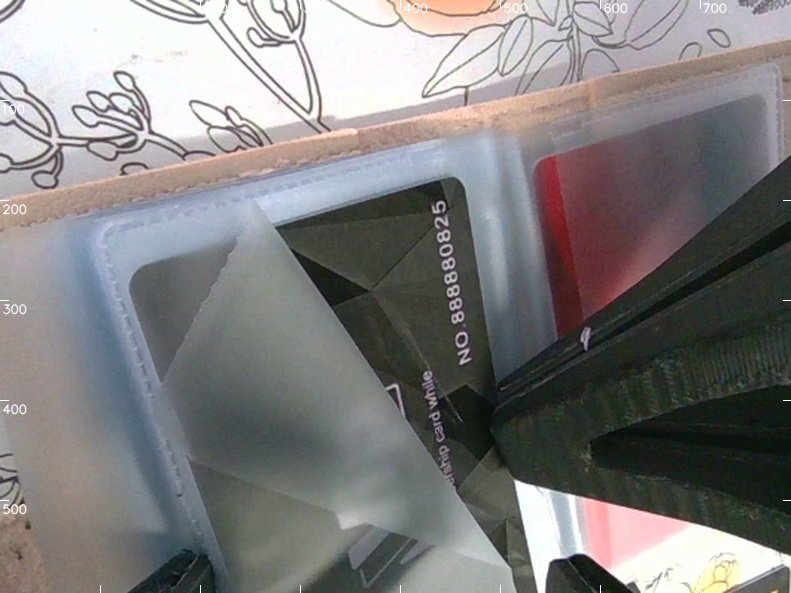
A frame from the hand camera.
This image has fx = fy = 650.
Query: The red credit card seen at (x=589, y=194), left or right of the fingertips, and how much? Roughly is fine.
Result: Should be 4 cm to the right.
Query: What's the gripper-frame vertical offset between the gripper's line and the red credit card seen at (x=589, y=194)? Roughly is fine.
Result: Just 5 cm up.
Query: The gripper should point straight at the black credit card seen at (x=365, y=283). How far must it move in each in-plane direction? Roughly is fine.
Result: 0 cm to the left and 4 cm up in the gripper's frame.
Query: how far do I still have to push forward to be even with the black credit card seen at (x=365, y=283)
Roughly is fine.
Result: About 2 cm.
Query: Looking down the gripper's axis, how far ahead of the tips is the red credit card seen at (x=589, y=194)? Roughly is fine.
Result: Roughly 5 cm.
